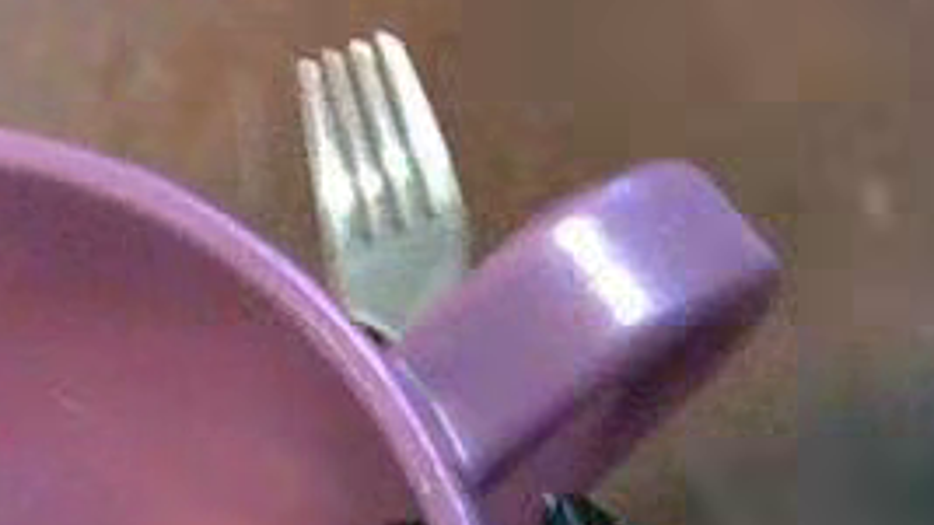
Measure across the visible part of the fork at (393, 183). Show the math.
Actual span ≈ 2.7 cm
Edges: (315, 201), (452, 171)
Span in the image = √((452 − 315)² + (201 − 171)²) = 140 px
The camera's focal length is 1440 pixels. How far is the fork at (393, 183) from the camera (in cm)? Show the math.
Depth = focal length × actual span ÷ span in the image = 1440 × 2.7 ÷ 140 = 27.8 cm
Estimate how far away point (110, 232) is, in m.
0.102
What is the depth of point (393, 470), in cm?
11.1
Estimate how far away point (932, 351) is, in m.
0.215
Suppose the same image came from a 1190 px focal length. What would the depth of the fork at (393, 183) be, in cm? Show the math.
Depth = focal length × actual span ÷ span in the image = 1190 × 2.7 ÷ 140 = 22.9 cm
